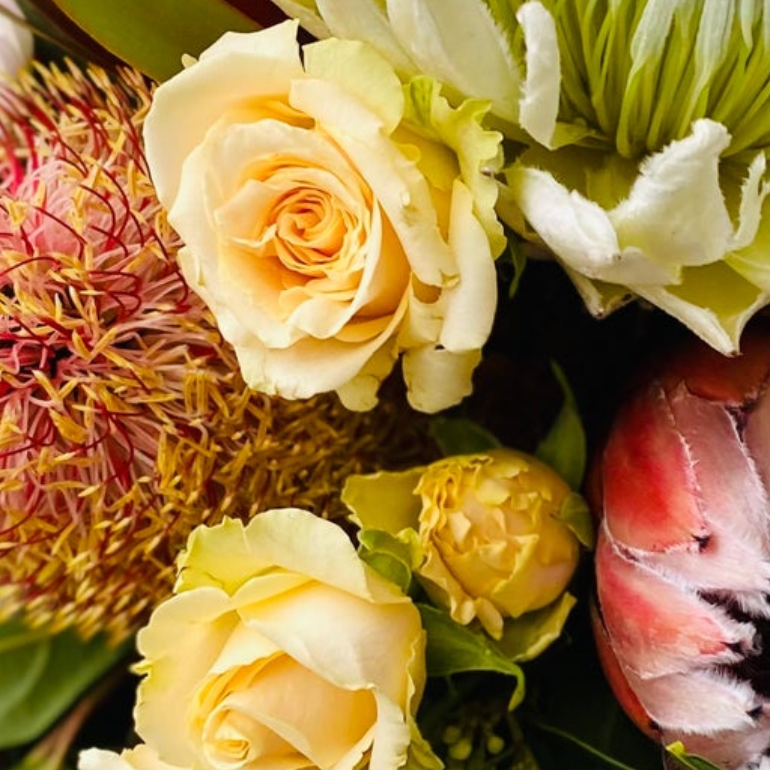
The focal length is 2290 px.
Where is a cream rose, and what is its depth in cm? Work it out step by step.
Pixel: (330, 215)
Edge pixels: (209, 50), (463, 394)
Size in pixels = sqrt((463 - 209)^2 + (394 - 50)^2) = 428 px
Real size: about 5.1 cm
Distance = focal length * real size / size in pixels = 2290 * 5.1 / 428 = 27.3 cm
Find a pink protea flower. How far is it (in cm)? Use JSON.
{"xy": [57, 367], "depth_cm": 30.1}
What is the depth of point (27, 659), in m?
0.356
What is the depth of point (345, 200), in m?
0.272
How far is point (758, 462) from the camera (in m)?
0.286
